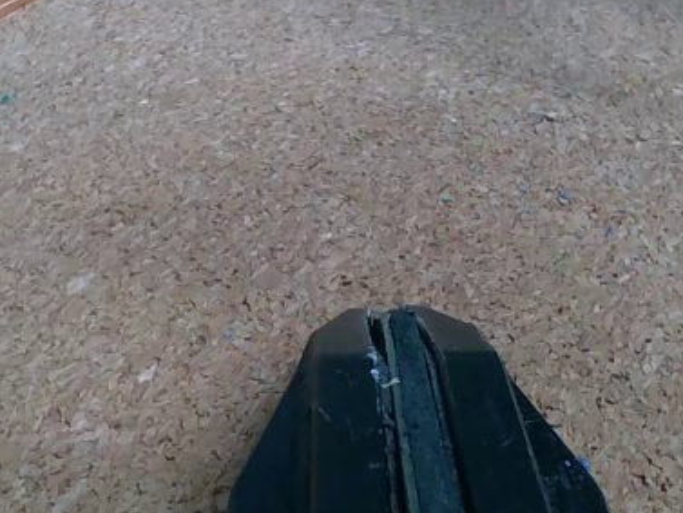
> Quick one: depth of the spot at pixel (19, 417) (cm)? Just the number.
10.5
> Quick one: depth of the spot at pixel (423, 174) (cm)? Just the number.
14.0
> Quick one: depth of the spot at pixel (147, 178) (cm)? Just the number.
14.2
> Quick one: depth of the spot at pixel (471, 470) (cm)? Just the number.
6.4
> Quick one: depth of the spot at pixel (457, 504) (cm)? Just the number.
6.3
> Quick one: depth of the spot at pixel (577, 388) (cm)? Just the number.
10.6
